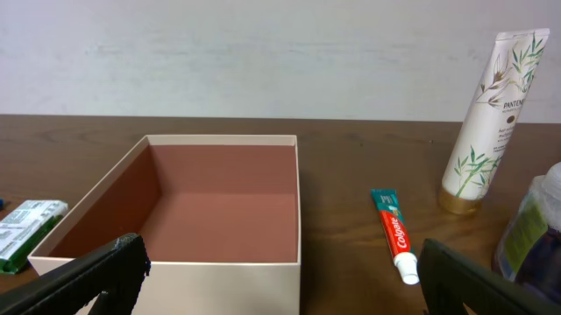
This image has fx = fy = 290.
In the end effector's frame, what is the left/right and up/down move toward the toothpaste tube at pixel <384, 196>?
right: 0.138 m / down: 0.132 m
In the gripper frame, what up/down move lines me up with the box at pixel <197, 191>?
down: 0.137 m
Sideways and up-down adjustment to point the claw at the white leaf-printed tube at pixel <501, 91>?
right: 0.217 m / up: 0.015 m
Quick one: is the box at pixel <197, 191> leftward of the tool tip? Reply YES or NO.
YES
